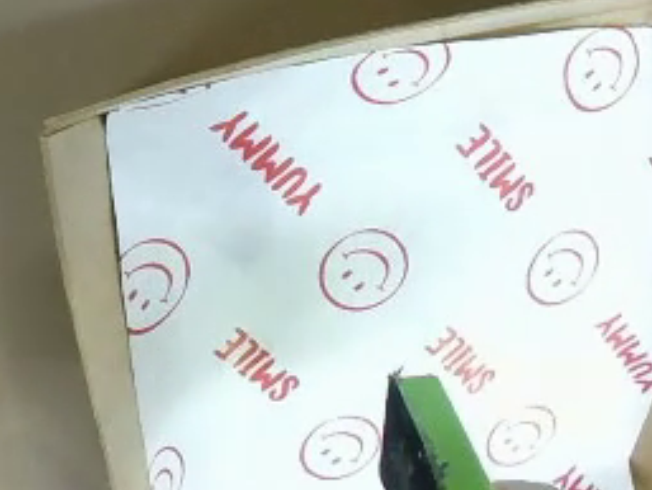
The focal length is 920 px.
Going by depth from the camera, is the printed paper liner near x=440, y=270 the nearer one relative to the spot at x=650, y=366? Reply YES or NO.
YES

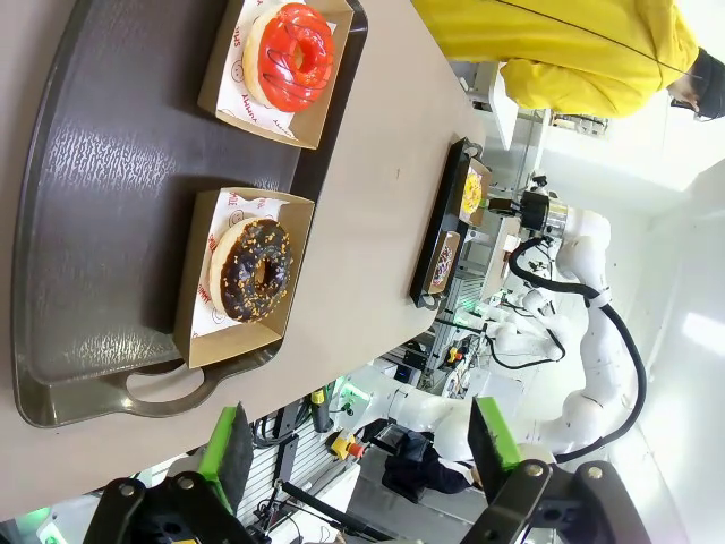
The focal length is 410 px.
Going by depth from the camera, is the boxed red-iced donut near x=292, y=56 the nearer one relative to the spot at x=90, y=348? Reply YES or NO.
NO

